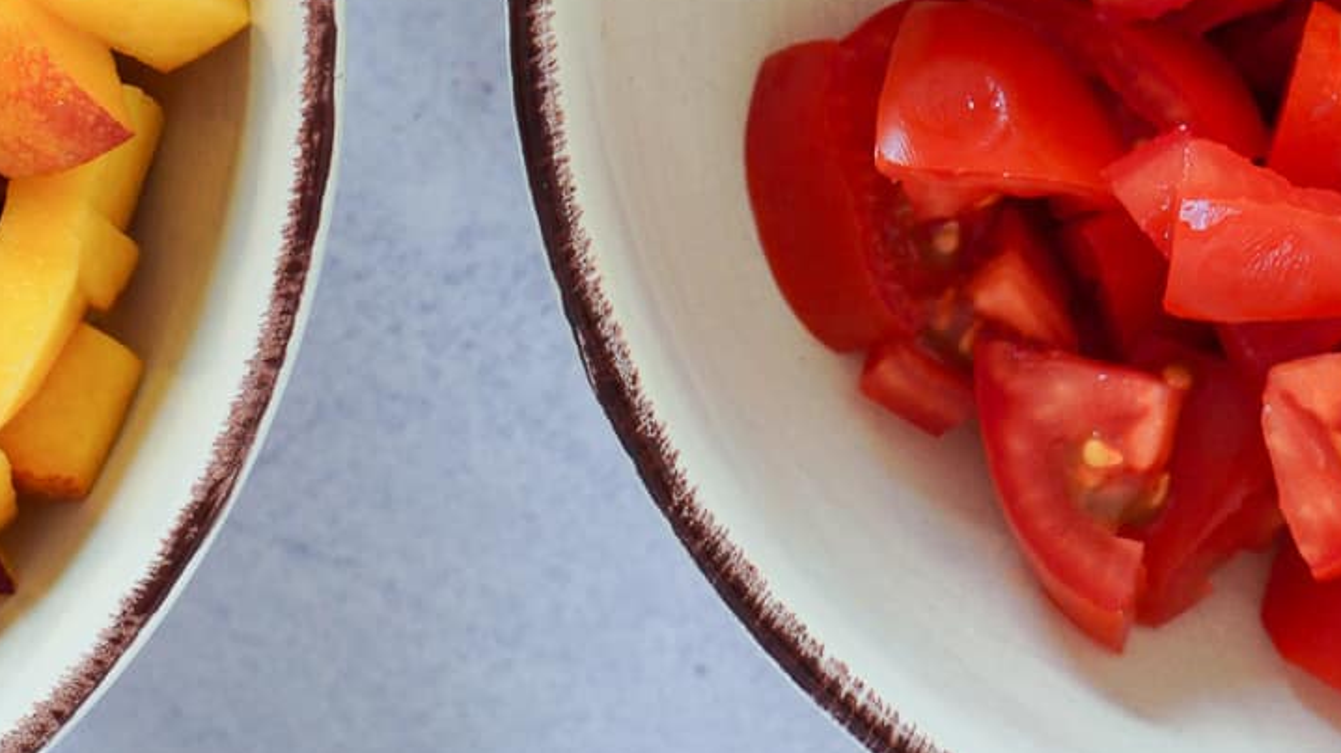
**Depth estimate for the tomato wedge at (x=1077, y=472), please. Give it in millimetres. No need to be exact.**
368 mm

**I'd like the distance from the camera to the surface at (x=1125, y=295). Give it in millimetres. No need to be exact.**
374 mm

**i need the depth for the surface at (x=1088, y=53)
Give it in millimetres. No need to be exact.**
374 mm

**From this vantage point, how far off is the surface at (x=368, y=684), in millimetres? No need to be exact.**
419 mm

